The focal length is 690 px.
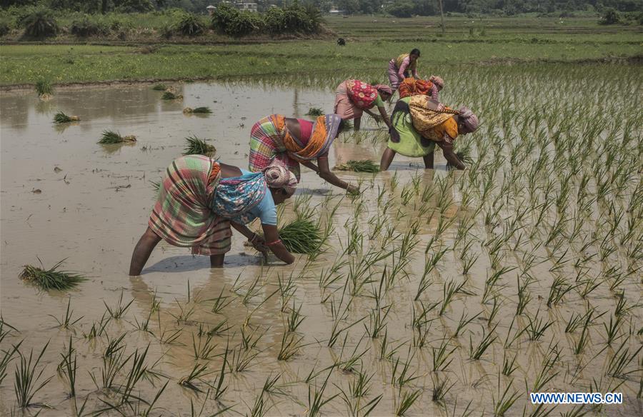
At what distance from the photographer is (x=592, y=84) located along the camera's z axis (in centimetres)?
1498

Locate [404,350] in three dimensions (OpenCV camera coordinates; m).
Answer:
(0.42, 0.71, 3.46)

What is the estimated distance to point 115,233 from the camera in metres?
5.24

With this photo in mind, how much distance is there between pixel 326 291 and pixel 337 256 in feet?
2.24

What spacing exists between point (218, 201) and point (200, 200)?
0.36 ft

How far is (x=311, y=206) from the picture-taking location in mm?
6164

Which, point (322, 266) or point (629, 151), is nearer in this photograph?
point (322, 266)

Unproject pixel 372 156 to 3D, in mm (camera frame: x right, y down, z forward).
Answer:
(622, -630, 8445)

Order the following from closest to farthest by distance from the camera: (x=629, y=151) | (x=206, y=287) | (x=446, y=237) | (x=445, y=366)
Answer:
(x=445, y=366)
(x=206, y=287)
(x=446, y=237)
(x=629, y=151)

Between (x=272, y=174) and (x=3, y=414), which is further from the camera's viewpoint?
(x=272, y=174)

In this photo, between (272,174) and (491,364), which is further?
(272,174)

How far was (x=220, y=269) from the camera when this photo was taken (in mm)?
4586

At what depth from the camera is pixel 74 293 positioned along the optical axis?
161 inches

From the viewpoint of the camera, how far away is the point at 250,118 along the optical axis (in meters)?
10.7

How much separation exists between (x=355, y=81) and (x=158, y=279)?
14.7 ft

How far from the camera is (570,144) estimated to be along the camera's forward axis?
8.12m

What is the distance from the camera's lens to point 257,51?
2366cm

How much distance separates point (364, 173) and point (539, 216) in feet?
6.81

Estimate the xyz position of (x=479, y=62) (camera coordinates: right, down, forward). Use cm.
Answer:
(464, -431, 2045)

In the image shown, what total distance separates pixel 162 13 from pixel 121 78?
17660mm

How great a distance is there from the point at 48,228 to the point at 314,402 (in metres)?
3.34

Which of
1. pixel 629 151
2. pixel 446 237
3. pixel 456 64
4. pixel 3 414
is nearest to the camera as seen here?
pixel 3 414

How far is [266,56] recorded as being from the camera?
22.1 meters
